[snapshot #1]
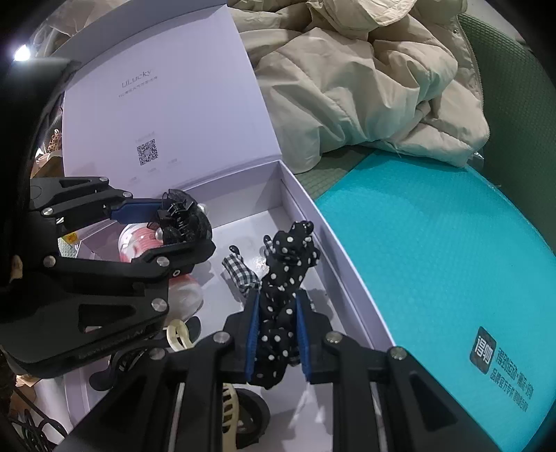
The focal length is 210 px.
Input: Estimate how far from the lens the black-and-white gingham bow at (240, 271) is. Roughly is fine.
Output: 15 cm.
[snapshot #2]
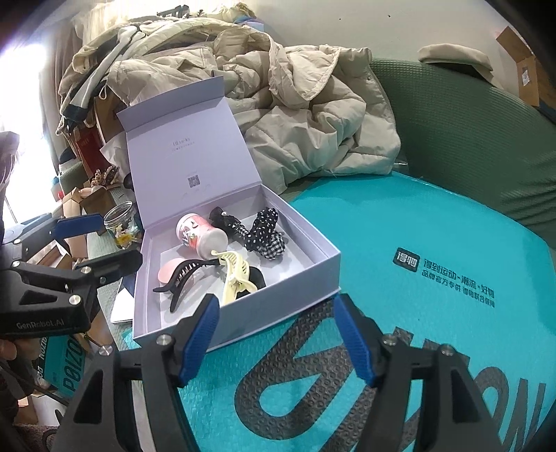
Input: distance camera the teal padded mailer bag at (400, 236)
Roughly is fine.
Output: I'd say 30 cm.
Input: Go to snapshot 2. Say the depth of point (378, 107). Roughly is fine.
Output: Around 42 cm.
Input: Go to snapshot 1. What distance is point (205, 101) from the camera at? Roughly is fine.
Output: Looks like 15 cm.
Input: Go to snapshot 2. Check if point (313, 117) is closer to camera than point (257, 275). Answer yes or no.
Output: no
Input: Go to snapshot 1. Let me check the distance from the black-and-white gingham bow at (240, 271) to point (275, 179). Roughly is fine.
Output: Looks like 9 cm.
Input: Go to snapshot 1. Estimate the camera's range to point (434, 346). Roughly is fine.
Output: Around 12 cm.
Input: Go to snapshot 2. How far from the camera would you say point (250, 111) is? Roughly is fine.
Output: About 42 cm.
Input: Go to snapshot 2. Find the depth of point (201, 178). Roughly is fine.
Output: Roughly 34 cm from the viewpoint.
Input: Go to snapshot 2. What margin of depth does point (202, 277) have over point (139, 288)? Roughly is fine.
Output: Around 7 cm deeper.
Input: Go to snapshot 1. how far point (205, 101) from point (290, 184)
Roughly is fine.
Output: Roughly 11 cm in a straight line.
